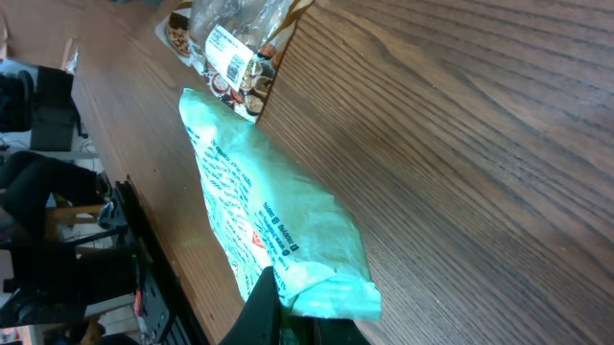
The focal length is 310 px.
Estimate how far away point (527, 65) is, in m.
0.16
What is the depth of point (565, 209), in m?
0.15
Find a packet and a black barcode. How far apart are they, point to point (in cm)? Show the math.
Packet: pixel (282, 225), depth ≈ 9.0 cm
Black barcode: pixel (235, 66), depth ≈ 27.0 cm
Offset across the image ≈ 12.0 cm
Depth offset = 27.0 − 9.0 = 18.0 cm
Straight-line distance = √(offset across the image² + depth offset²) = √(12.0² + 18.0²) = 21.6 cm
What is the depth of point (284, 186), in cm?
10.1
